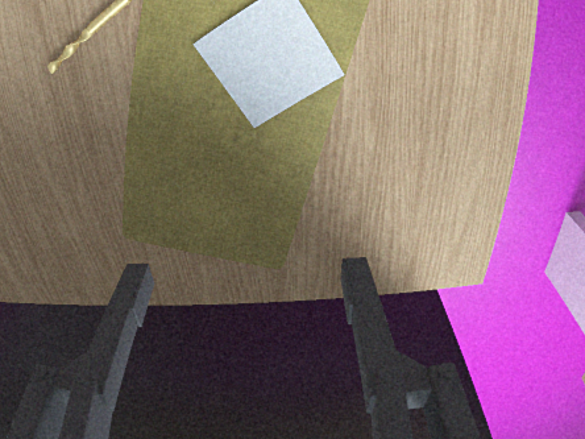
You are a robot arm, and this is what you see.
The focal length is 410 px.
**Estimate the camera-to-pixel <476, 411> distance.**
56 centimetres

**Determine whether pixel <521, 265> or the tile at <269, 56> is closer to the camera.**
the tile at <269, 56>

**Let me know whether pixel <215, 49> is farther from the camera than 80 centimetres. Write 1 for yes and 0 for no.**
0

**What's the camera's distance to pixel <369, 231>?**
50 centimetres

